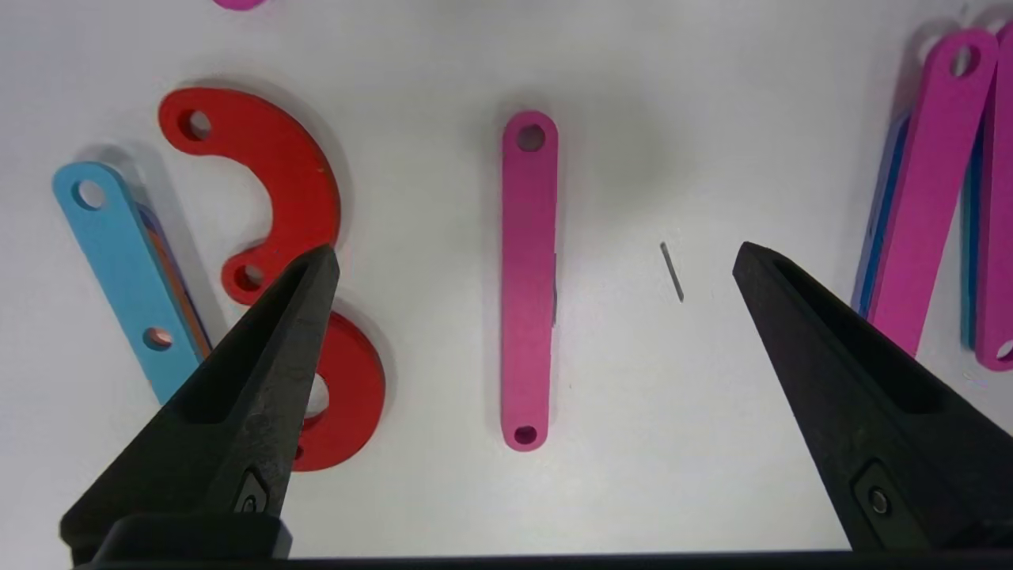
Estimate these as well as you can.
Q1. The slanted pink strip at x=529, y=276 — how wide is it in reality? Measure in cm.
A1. 1.9 cm

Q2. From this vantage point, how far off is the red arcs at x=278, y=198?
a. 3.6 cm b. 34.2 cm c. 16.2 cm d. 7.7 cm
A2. c

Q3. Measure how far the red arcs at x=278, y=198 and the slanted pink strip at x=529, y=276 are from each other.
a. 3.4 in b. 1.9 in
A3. a

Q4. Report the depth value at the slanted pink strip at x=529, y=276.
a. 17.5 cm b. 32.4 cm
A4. a

